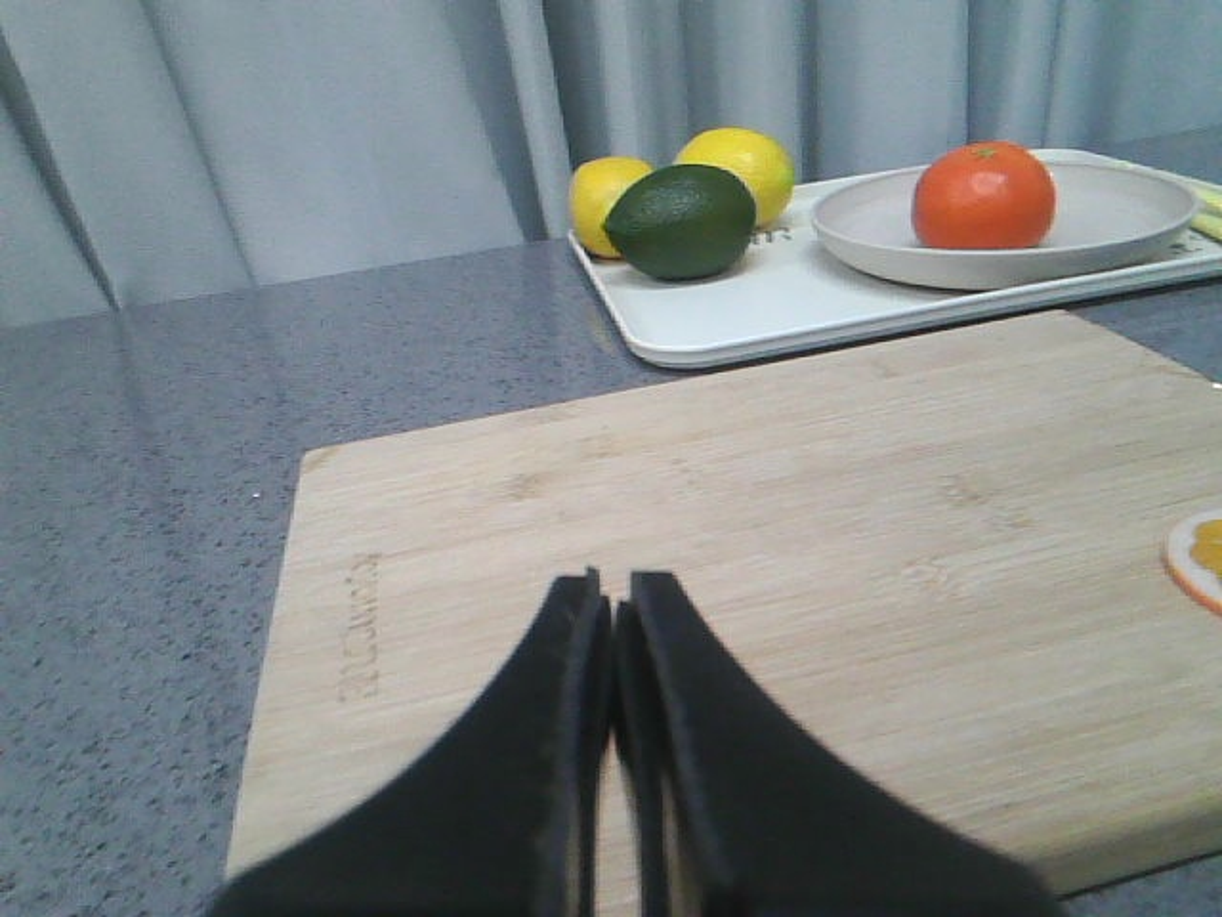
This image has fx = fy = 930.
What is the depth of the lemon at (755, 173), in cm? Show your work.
True size ≈ 7.2 cm
Edge pixels: (703, 133), (790, 200)
Size in the image = √((790 − 703)² + (200 − 133)²) = 110 px
Distance = focal length × true size / size in the image = 930 × 7.2 / 110 = 60.9 cm
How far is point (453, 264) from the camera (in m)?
0.646
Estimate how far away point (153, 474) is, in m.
0.404
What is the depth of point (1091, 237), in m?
0.537
